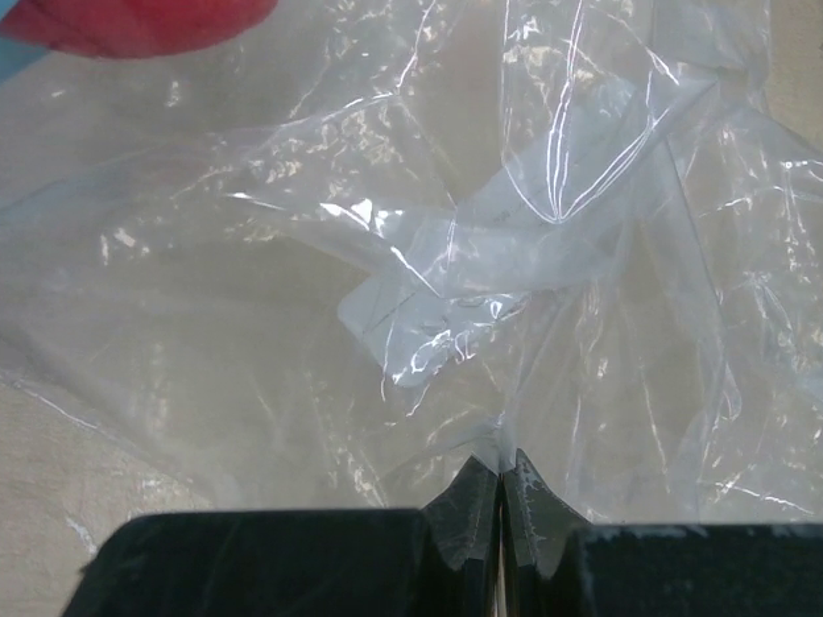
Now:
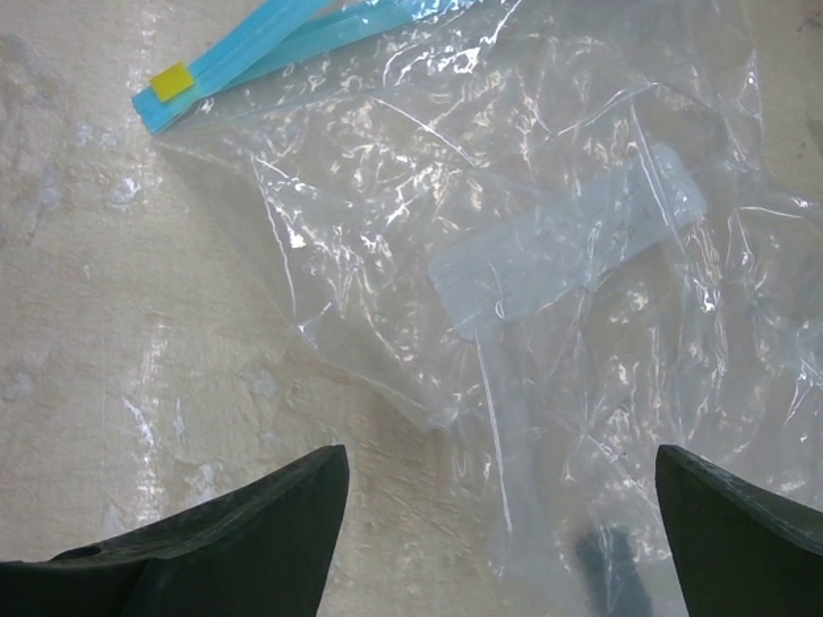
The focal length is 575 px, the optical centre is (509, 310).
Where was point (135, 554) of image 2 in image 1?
on the gripper
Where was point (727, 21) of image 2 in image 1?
[740, 42]
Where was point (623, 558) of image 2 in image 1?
out of view
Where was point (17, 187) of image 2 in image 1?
out of view
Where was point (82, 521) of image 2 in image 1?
out of view
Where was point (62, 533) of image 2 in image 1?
out of view
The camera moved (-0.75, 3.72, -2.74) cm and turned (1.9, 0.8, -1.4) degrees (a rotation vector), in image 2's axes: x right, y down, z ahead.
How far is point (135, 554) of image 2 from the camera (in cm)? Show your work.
Match in image 1: it moves with the camera, so can't triangulate
Estimated depth ≈ 6.8 cm
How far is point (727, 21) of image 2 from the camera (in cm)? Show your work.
Match in image 1: (740, 42)
Lens distortion: small
Without the rotation = (740, 42) rotated by (-1.9, -0.8, 1.4) degrees = (734, 72)
Parallax in y = 72 − 21 = 51 px
Pixels from centre = 72 − 310 = -238 px
Depth = (focal length × move down − pixels from centre × move ahead) / parallax = (575 × 3.72 − (-238) × (-2.74)) / 51 = (2139 − 652.12) / 51 = 1486.88 / 51 = 29.2 cm
